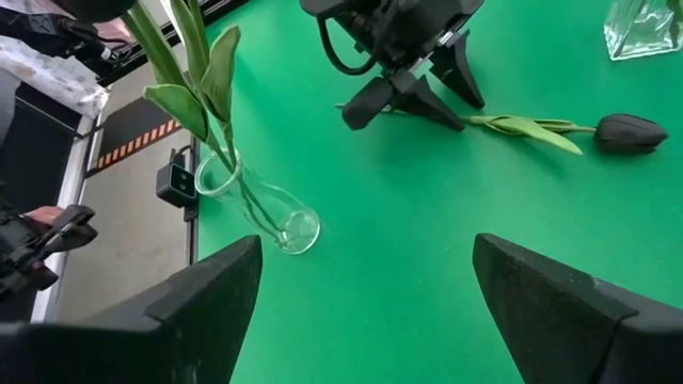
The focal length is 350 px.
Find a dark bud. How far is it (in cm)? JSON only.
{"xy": [630, 134], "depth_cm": 29.5}
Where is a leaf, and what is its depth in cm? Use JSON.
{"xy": [172, 96], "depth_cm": 15.5}
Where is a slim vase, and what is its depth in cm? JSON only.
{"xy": [285, 222], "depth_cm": 41.6}
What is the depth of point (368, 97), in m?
0.335
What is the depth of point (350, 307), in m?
0.352
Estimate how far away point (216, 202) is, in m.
0.499
